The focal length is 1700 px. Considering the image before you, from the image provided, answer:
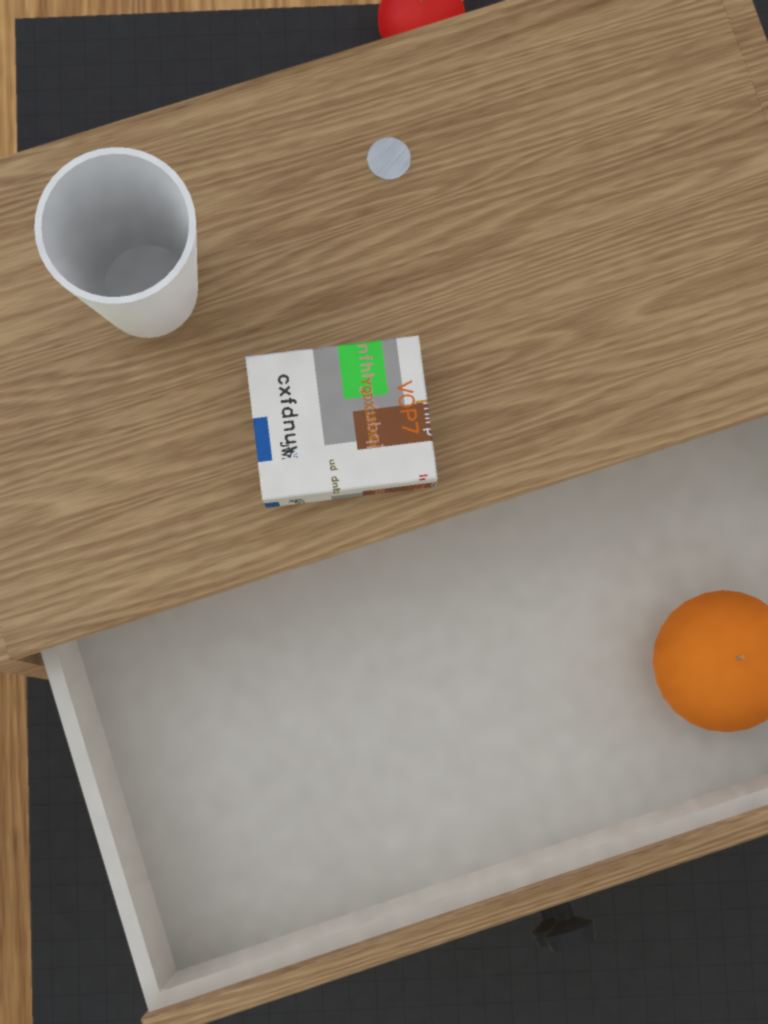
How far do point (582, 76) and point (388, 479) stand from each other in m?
0.24

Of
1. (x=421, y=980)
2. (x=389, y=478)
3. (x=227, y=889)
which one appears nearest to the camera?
(x=389, y=478)

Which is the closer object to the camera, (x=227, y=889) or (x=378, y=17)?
(x=227, y=889)

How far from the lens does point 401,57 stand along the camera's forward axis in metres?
0.89

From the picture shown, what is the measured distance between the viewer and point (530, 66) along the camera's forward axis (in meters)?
0.89

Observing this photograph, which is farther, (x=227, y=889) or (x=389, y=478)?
(x=227, y=889)

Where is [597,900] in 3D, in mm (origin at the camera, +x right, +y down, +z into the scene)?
(176, 321, 1404)

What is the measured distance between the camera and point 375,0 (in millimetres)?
2187

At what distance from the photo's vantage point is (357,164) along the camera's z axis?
0.88 meters

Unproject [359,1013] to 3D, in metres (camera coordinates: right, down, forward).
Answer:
(-0.020, 0.410, 1.391)

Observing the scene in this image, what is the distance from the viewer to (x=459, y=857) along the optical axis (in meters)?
0.95

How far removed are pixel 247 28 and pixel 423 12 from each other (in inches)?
6.64

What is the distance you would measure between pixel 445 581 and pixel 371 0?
55.38 inches

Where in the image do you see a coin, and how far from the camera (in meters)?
(389, 158), 0.882 meters

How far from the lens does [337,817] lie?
0.95 meters

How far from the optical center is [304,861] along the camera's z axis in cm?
94.5

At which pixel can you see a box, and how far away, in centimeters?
(341, 421), 83.6 centimeters

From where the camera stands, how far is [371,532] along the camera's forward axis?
0.86 metres

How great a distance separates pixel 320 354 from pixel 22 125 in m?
0.75
